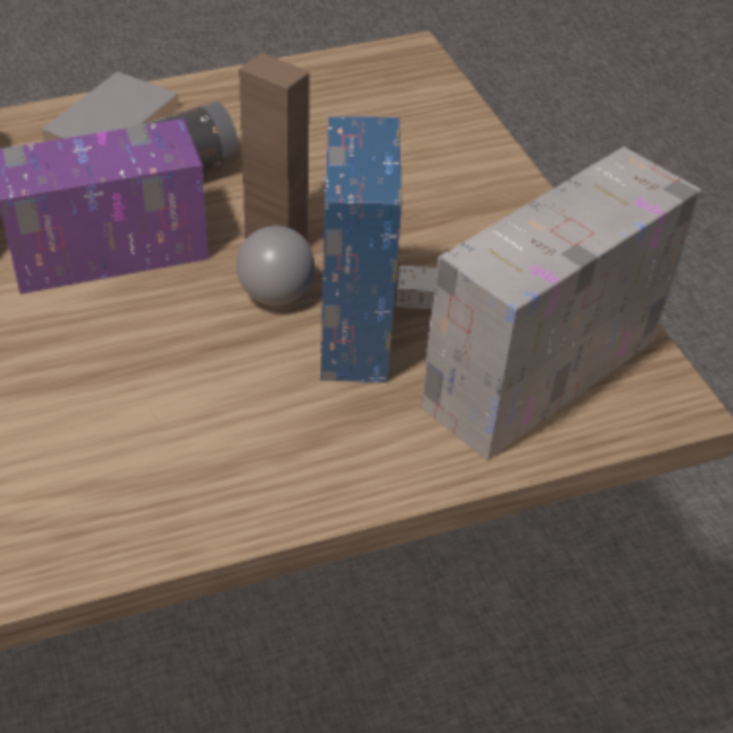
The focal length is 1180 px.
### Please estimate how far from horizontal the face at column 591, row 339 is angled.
90 degrees

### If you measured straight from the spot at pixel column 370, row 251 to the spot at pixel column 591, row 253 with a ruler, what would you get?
13.0 cm

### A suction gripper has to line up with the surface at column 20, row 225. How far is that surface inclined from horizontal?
90 degrees

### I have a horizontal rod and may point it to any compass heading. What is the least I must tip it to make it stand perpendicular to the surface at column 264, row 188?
0 degrees

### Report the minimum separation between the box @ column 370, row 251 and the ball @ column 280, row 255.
0.7 cm

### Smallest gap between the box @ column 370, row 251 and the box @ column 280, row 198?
4.3 cm

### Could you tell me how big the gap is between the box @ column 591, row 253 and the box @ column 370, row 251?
3.1 cm

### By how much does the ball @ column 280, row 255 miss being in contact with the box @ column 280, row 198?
0.9 cm

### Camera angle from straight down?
45 degrees

